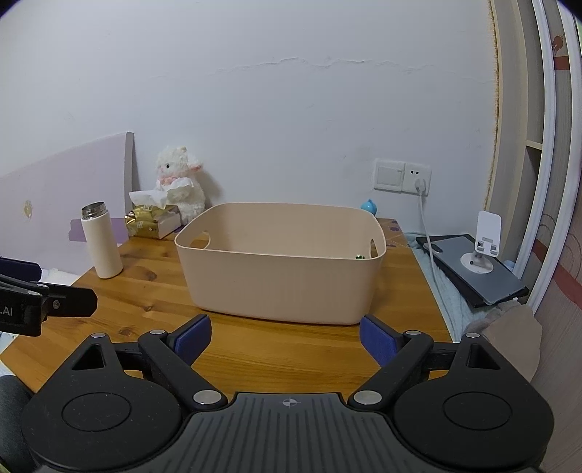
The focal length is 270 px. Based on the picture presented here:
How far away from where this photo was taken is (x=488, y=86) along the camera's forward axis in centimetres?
52.5

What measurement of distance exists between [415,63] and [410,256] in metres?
0.542

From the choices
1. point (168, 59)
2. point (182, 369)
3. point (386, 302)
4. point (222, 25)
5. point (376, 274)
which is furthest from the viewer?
point (168, 59)

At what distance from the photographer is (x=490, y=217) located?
53.4 centimetres

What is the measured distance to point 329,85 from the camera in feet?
2.065

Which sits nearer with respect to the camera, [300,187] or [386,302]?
[386,302]

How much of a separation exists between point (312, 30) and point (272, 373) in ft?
2.633

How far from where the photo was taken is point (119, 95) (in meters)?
0.688

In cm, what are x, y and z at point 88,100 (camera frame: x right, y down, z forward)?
(-75.8, -58.7, 69.7)

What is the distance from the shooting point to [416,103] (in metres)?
0.612

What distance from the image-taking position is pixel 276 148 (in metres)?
0.737

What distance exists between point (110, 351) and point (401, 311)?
0.418 meters

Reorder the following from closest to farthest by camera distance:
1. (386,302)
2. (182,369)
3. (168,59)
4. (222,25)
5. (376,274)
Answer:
(182,369)
(376,274)
(386,302)
(222,25)
(168,59)

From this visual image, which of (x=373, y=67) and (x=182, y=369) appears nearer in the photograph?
(x=182, y=369)

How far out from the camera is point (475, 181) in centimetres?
68.0

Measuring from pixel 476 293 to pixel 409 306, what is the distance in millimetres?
245

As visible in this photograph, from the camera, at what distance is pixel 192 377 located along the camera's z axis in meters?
0.065

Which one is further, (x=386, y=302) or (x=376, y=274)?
(x=386, y=302)

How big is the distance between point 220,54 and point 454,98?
687 millimetres

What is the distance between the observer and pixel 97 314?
1.260 ft

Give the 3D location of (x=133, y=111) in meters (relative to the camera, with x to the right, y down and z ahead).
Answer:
(-0.520, -0.485, 0.715)

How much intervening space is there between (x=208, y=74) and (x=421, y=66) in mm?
613

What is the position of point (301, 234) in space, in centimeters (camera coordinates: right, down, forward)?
(2.5, -3.9, 51.9)
